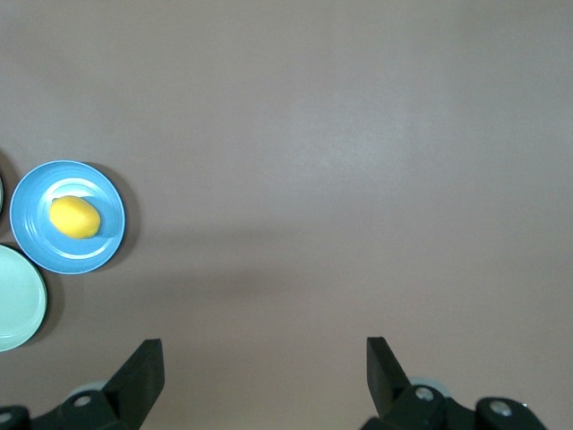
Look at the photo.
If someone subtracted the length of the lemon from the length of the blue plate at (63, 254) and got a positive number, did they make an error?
No.
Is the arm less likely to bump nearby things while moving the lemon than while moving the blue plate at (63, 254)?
Yes.
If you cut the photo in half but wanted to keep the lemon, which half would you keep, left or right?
Left.
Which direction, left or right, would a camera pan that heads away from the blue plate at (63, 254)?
Right.
